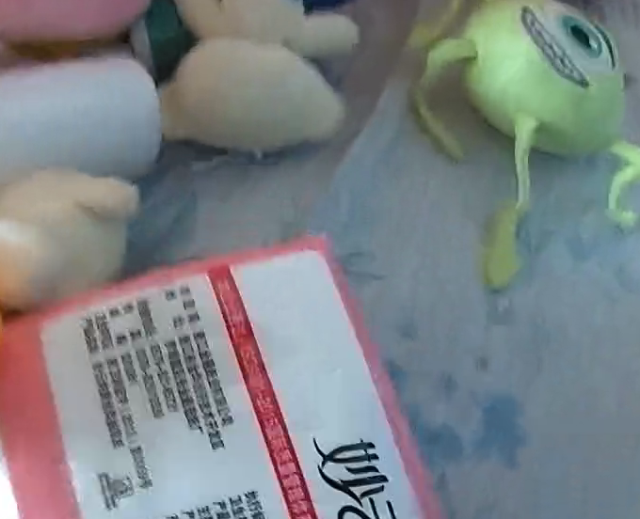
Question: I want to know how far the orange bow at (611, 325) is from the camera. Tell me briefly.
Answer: The camera can't see the orange bow from here.

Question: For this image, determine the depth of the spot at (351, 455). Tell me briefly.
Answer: Approximately 10 centimeters.

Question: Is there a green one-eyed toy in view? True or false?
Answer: true

